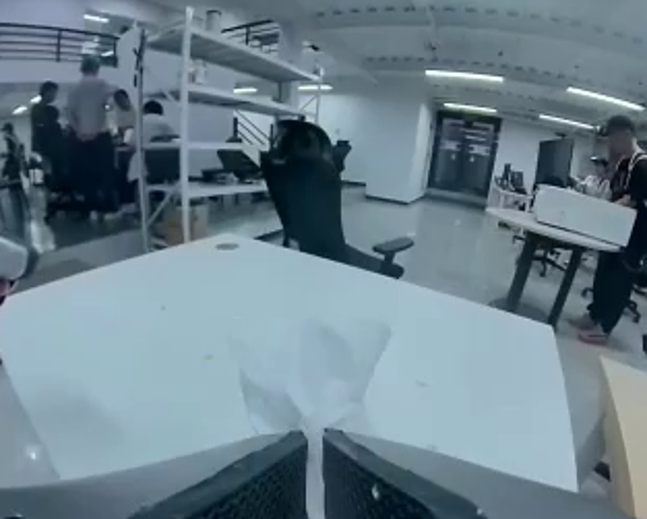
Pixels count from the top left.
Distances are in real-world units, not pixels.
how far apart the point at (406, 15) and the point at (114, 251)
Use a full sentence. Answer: The real-world distance between the point at (406, 15) and the point at (114, 251) is approximately 4.32 m.
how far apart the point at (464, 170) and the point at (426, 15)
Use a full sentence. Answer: The real-world distance between the point at (464, 170) and the point at (426, 15) is approximately 3.31 m.
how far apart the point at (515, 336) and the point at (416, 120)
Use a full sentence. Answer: The real-world distance between the point at (515, 336) and the point at (416, 120) is approximately 6.16 m.
